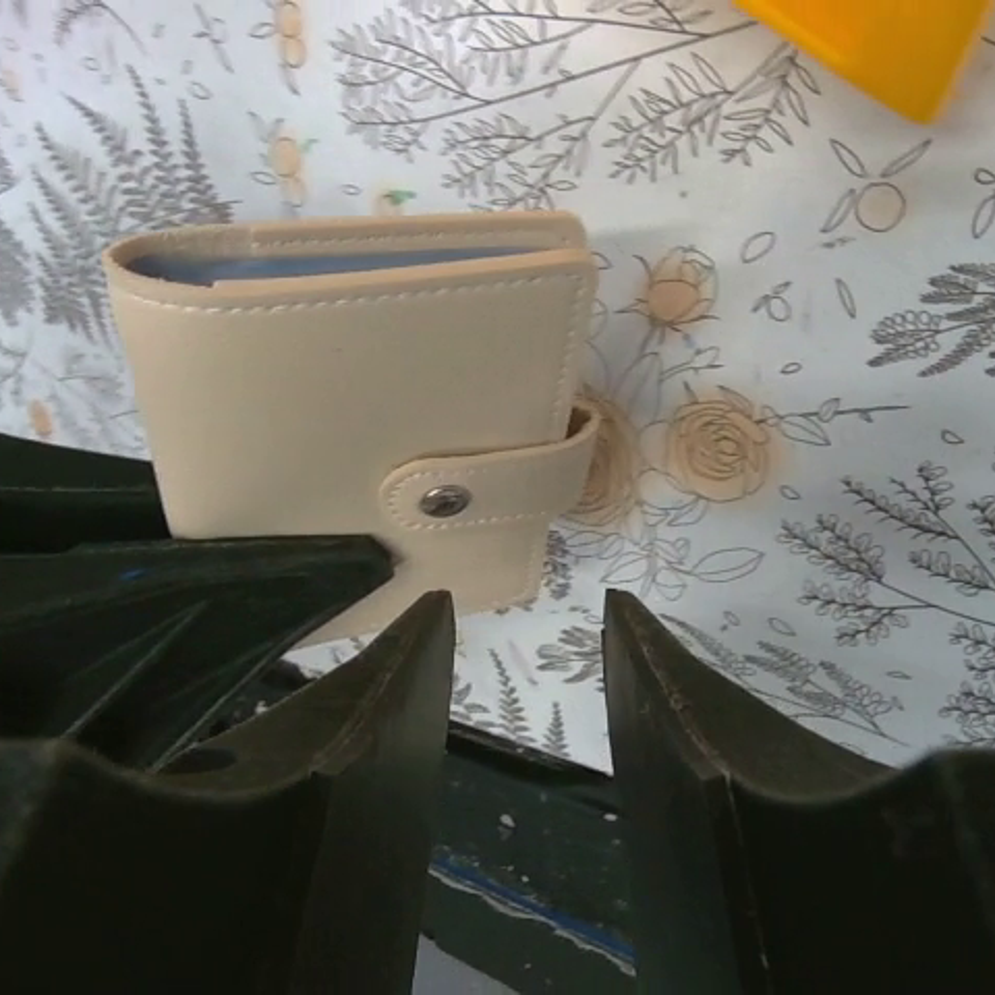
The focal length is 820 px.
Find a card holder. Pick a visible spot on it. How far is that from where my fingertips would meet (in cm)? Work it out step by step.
Where the fingertips would meet: at (525, 614), depth ≈ 14.9 cm
Card holder: at (347, 374), depth ≈ 13.6 cm
Ahead = object depth - fingertip depth = 13.6 - 14.9 = -1.3 cm
Right of the fingertips ≈ -3.0 cm
Down from the fingertips ≈ -4.2 cm
Straight-line distance = sqrt(ahead^2 + right^2 + down^2) = sqrt((-1.3)^2 + (-3.0)^2 + (-4.2)^2) = 5.3 cm
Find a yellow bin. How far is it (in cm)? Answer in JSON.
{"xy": [902, 50], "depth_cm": 11.2}
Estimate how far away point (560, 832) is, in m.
0.29
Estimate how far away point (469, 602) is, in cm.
19.8
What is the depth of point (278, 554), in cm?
15.8
